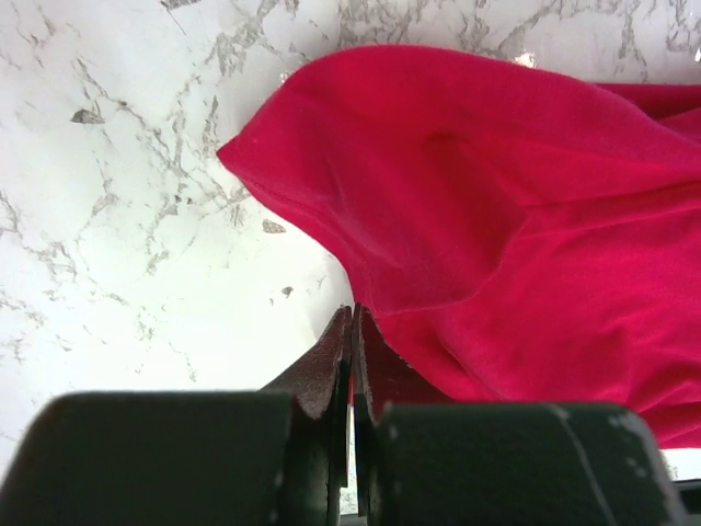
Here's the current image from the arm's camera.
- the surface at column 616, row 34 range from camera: 15.0 cm
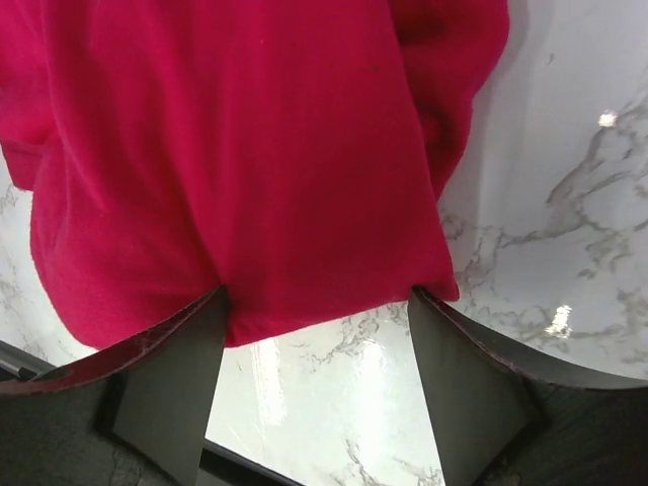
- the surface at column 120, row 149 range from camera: 13.7 cm
